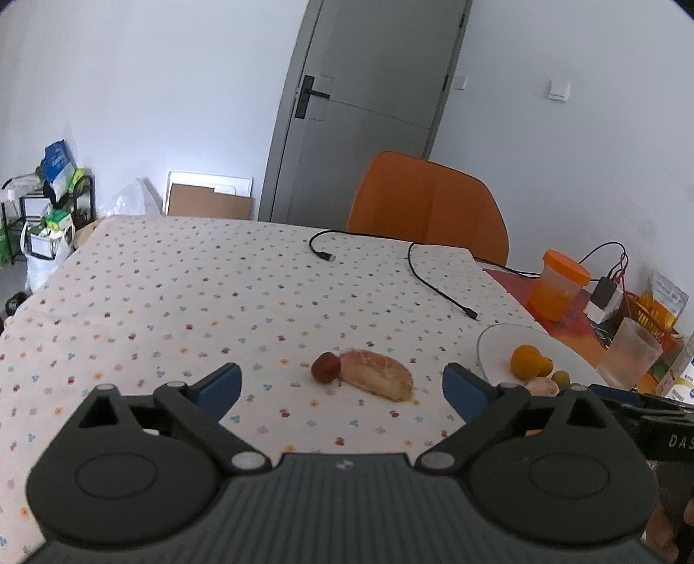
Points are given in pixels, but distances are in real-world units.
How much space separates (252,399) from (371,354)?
113 millimetres

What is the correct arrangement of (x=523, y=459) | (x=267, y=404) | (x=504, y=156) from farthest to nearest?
(x=504, y=156), (x=267, y=404), (x=523, y=459)

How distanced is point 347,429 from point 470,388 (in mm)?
147

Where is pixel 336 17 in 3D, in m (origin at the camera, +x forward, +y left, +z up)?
(1.236, 0.046, 1.418)

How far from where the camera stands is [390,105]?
1.575 m

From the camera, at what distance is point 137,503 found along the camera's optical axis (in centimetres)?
3.9

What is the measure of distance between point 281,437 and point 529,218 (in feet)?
4.035

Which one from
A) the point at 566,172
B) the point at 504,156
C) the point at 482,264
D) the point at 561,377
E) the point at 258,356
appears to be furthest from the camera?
the point at 504,156

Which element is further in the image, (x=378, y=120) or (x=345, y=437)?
(x=378, y=120)

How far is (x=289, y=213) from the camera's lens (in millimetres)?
1777

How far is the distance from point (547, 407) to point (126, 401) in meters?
0.126

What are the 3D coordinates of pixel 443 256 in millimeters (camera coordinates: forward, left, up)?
(619, -195, 67)

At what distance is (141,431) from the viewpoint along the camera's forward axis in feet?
0.200

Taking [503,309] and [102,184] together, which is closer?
[503,309]

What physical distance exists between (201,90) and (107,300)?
60.27 inches

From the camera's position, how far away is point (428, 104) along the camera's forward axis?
1.618m

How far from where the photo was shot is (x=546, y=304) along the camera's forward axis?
516 millimetres

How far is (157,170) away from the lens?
144.9cm

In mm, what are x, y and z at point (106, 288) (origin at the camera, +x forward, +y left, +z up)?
(289, 266, 1)

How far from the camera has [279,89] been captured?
1.410 metres

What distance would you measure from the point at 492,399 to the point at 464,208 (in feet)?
2.800

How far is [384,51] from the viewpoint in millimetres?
1393

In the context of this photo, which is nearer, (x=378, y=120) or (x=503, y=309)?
(x=503, y=309)
